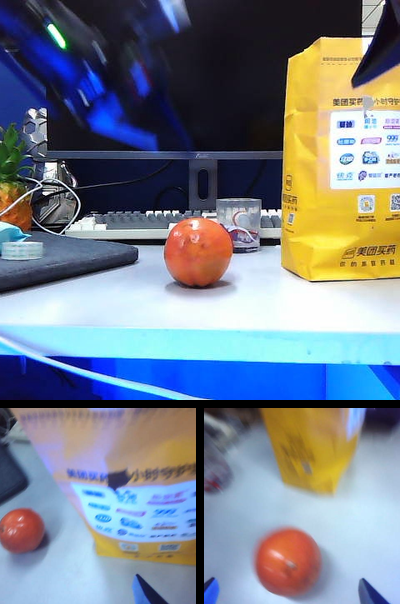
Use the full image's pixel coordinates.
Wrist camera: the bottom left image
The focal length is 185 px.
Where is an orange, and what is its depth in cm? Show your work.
Position in the image: (21, 531)
Edges: (15, 508), (26, 551)
Span in the image = sqrt((26 - 15)^2 + (551 - 508)^2) = 44 px
Actual span ≈ 7.4 cm
Depth = focal length * actual span / span in the image = 185 * 7.4 / 44 = 31.1 cm
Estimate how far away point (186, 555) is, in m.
0.231
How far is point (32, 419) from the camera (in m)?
0.103
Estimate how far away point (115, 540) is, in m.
0.207
